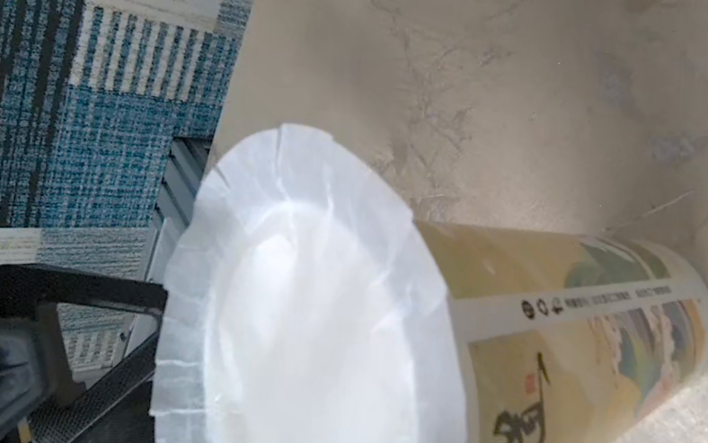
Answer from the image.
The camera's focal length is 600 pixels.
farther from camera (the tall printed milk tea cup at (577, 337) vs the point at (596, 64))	The point at (596, 64)
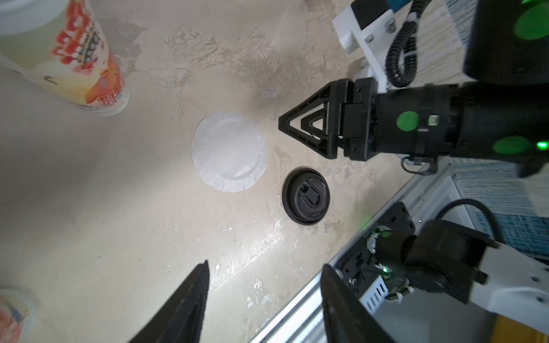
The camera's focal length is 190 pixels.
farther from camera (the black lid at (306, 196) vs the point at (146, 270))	The black lid at (306, 196)
